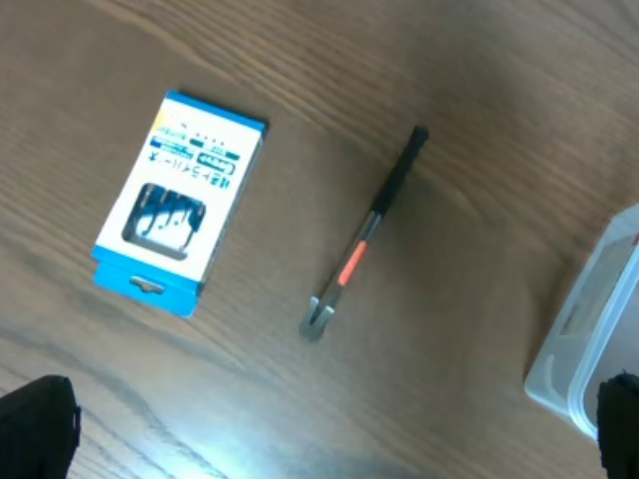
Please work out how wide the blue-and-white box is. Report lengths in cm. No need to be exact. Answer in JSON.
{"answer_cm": 8}
